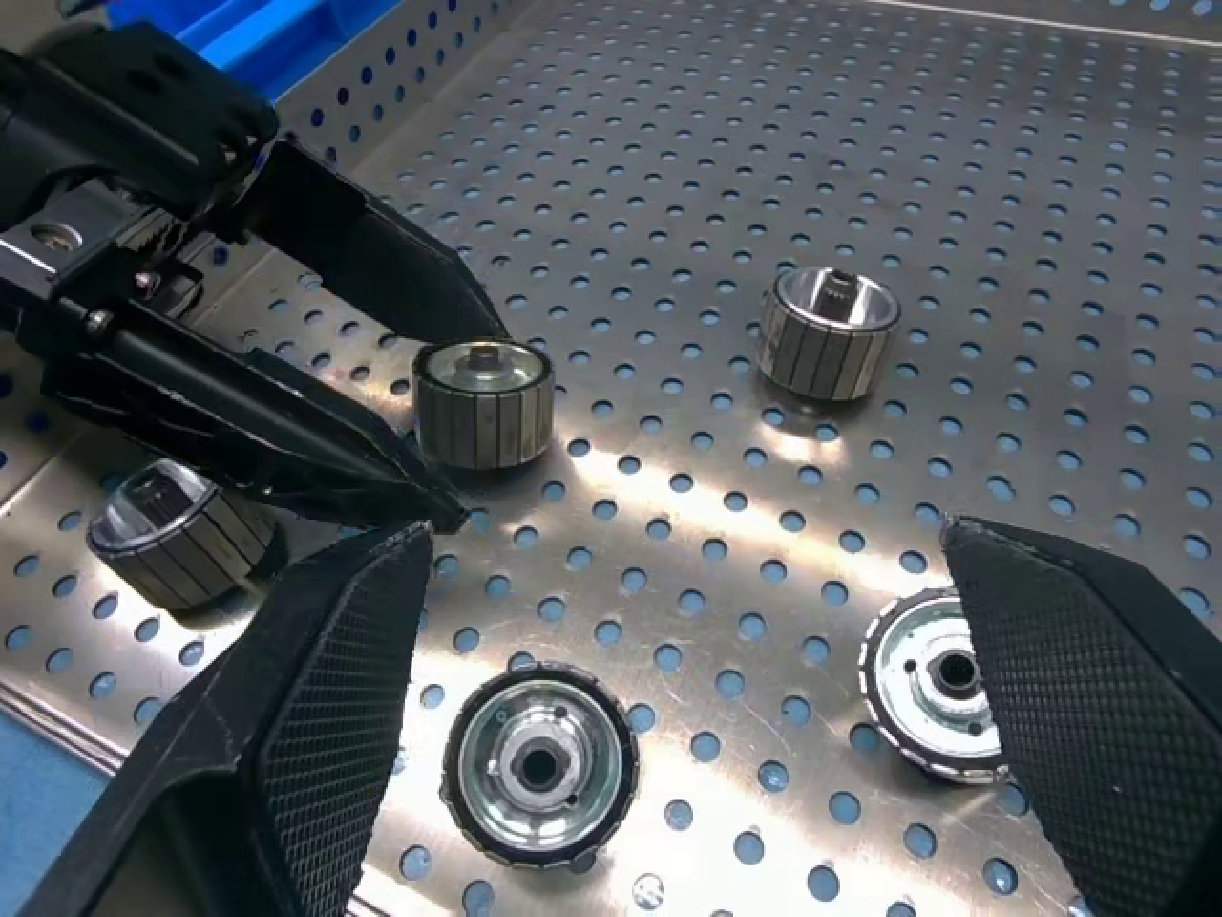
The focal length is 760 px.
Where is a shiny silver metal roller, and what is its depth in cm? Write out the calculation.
Position in the image: (829, 323)
Edge pixels: (805, 396), (843, 272)
Size in the image = √((843 - 805)² + (396 - 272)²) = 130 px
Physical size ≈ 3.7 cm
Depth = focal length × physical size / size in the image = 760 × 3.7 / 130 = 21.6 cm
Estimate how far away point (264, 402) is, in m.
0.134
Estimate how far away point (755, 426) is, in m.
0.226
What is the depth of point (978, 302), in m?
0.251
